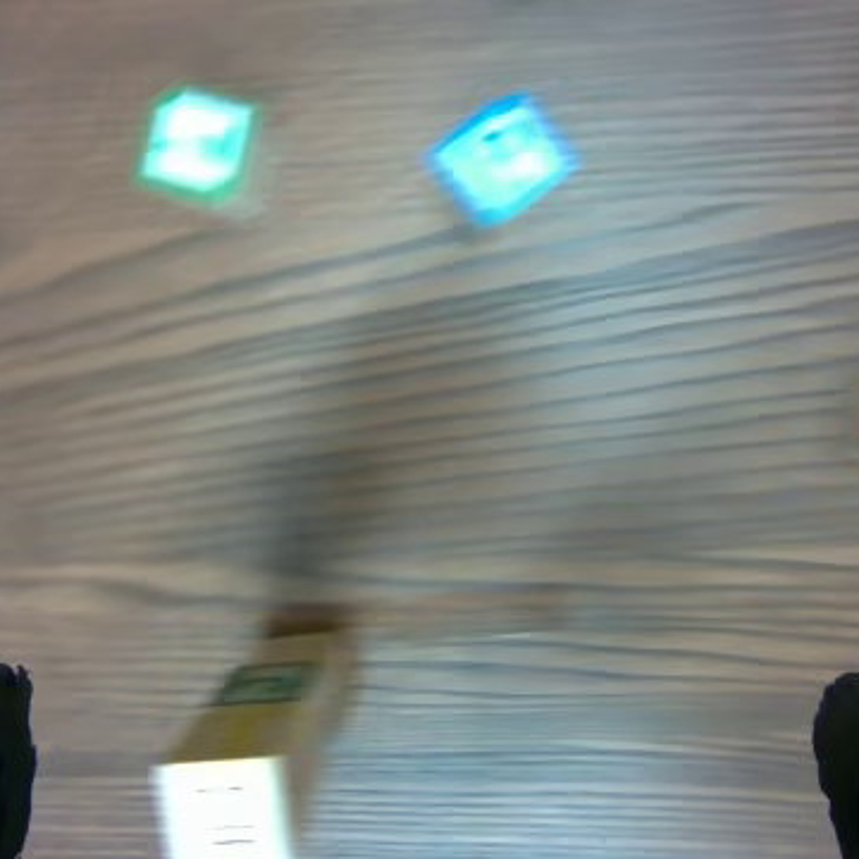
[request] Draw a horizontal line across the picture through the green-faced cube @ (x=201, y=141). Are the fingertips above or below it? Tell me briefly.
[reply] The fingertips appear below the green-faced cube @ (x=201, y=141) in the picture.
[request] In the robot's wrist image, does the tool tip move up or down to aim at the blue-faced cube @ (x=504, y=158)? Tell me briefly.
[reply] Up, in the image.
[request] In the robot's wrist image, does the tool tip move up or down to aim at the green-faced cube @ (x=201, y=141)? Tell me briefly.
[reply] Up, in the image.
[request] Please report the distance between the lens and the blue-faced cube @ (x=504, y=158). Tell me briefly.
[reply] Estimated at 23.2 centimetres.
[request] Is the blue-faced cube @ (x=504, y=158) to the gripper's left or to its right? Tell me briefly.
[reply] From what I can see, right.
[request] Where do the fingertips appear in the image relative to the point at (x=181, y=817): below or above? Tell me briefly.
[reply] In the image, the fingertips are above the point at (x=181, y=817).
